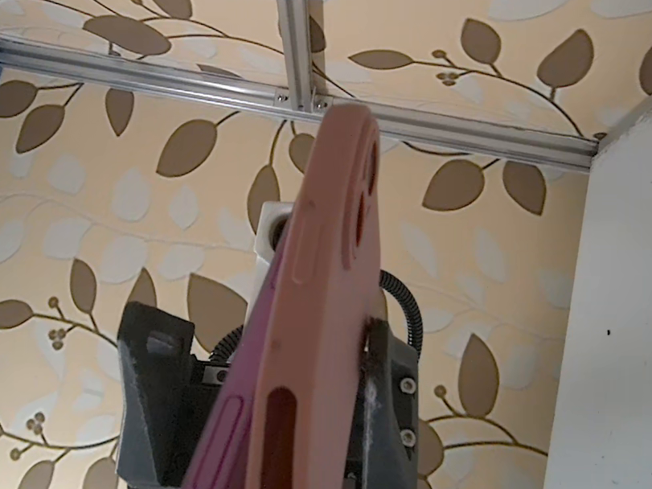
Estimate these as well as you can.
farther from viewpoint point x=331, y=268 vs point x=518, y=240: Point x=518, y=240
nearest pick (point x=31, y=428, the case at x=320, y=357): The case at x=320, y=357
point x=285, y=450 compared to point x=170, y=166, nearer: Point x=285, y=450
